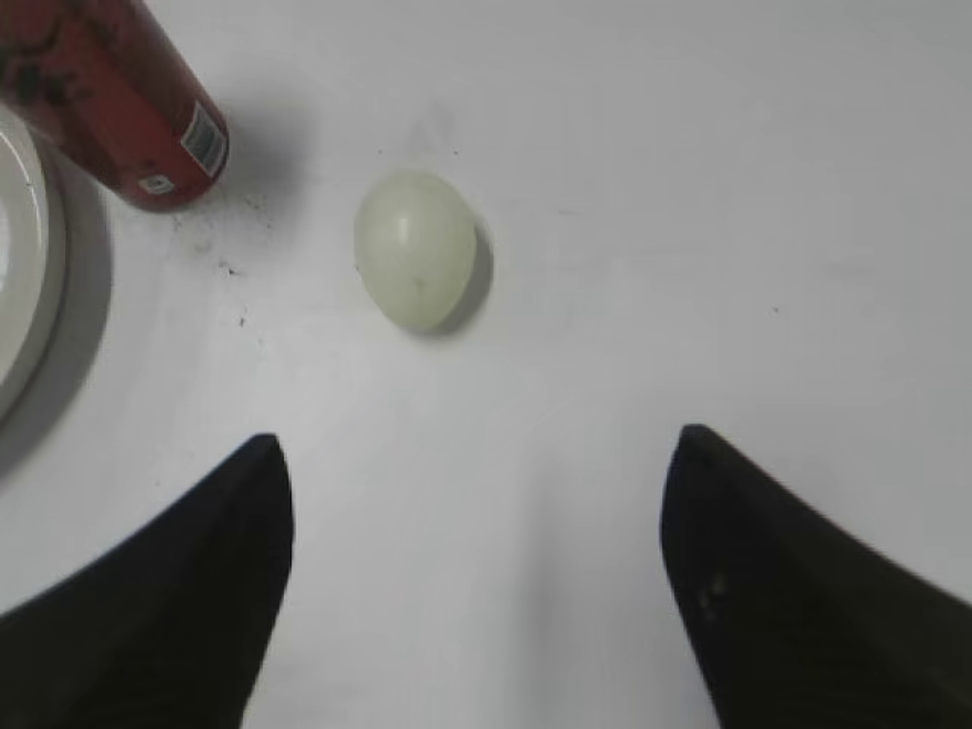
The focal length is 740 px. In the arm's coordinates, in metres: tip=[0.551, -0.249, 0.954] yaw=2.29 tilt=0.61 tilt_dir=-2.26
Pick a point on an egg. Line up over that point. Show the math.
Egg: pixel (413, 224)
Spot straight below the gripper: (526, 478)
Error right in the picture ~ -0.036 m
Error up in the picture ~ 0.088 m
Picture right, in the arm's axes = (cos(yaw), sin(yaw)) = (cos(2.29), sin(2.29)) = (-0.659, 0.752)
Picture up, in the arm's axes = (-sin(yaw), cos(yaw)) = (-0.752, -0.659)
Move = error right * picture right + error up * picture up = -0.036 * (-0.659, 0.752) + 0.088 * (-0.752, -0.659) = (-0.042, -0.085) m
Goal = tip + move = (0.551, -0.249) + (-0.042, -0.085) = (0.509, -0.334) m
Distance to move = sqrt((-0.042)**2 + (-0.085)**2) = 0.095 m
Lined up before the move (within 0.02 m)? 0.095 >= 0.02, so no
